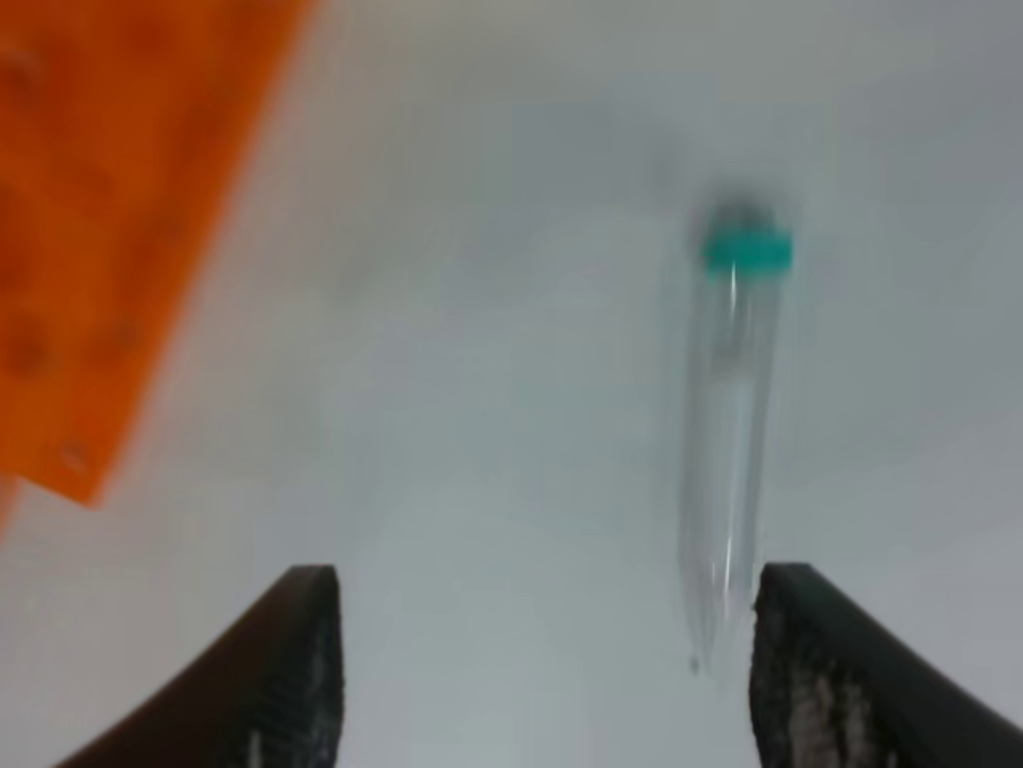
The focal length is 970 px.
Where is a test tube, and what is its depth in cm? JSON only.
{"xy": [728, 432], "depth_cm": 25.3}
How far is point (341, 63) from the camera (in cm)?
25.3
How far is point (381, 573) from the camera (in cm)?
26.0
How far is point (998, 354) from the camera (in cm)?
24.8
